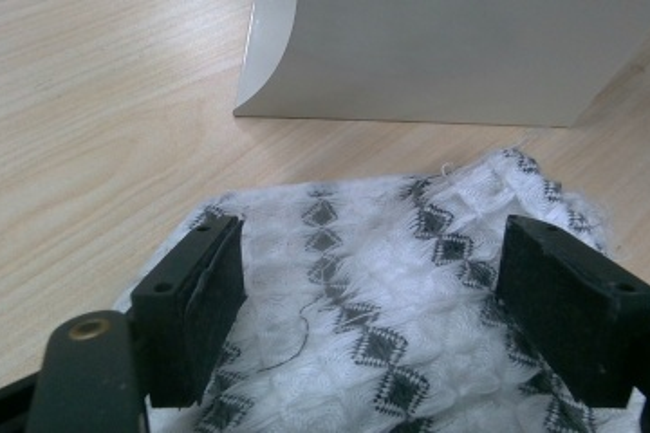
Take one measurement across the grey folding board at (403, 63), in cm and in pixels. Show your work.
Real size ≈ 14.7 cm
Edge pixels: (244, 63), (625, 63)
Size in the image = 625 − 244 = 381 px
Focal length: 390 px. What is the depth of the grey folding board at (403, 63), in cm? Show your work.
Depth = focal length × real size / size in the image = 390 × 14.7 / 381 = 15.0 cm
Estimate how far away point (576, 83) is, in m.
0.147
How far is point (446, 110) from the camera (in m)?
0.158
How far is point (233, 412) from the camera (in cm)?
7.7
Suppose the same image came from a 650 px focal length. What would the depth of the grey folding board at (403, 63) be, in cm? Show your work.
Depth = focal length × real size / size in the image = 650 × 14.7 / 381 = 25.1 cm
